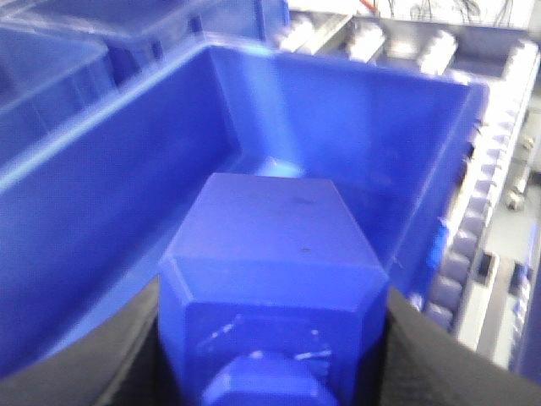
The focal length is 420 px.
I'd like to know which is nearer the camera: the surface at (30, 222) or the surface at (281, 305). The surface at (281, 305)
Between the surface at (30, 222) and the surface at (320, 271), how far is it, in m? About 0.390 m
The surface at (281, 305) and the surface at (350, 368): distance, in m? About 0.020 m
depth of the surface at (320, 271)
Give it in m. About 0.086 m
